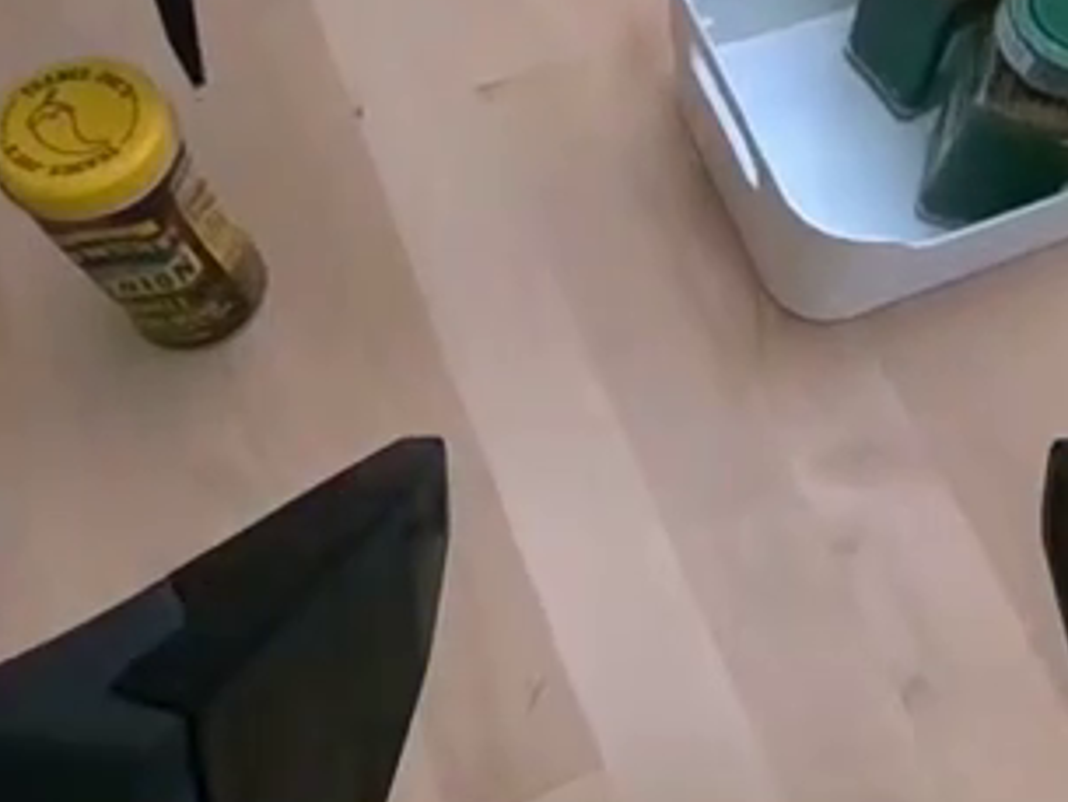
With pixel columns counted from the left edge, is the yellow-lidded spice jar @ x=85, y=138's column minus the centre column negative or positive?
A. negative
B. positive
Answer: A.
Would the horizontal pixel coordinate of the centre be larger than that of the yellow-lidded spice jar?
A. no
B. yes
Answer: B.
